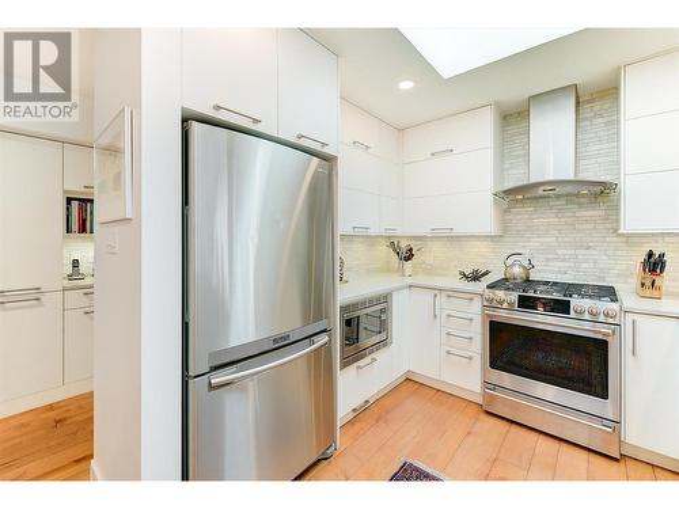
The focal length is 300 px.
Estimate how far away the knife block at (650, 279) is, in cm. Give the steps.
Edges: (641, 263), (641, 297)
Real size ~ 21.7 cm
Size in pixels = 297 - 263 = 34 px
Depth = focal length * real size / size in pixels = 300 * 21.7 / 34 = 191.5 cm
